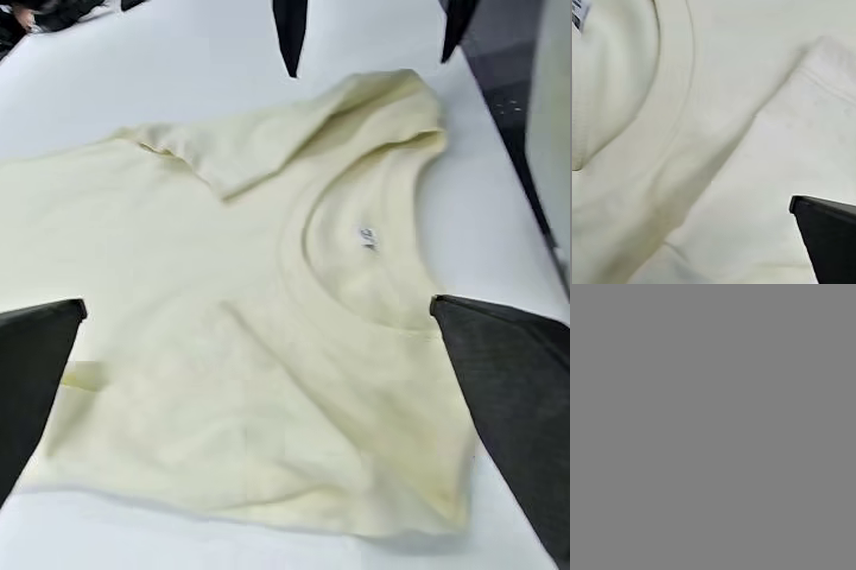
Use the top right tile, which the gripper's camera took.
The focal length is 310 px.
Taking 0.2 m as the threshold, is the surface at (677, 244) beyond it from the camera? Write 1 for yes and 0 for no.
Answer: 0
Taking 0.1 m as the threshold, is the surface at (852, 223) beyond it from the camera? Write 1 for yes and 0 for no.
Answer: 0
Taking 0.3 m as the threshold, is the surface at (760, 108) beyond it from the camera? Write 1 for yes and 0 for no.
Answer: 0
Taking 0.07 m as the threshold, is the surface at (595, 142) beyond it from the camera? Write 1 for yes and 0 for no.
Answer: 1
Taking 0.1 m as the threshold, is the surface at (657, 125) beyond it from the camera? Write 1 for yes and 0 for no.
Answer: 1
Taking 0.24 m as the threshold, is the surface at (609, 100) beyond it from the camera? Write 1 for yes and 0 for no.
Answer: 0
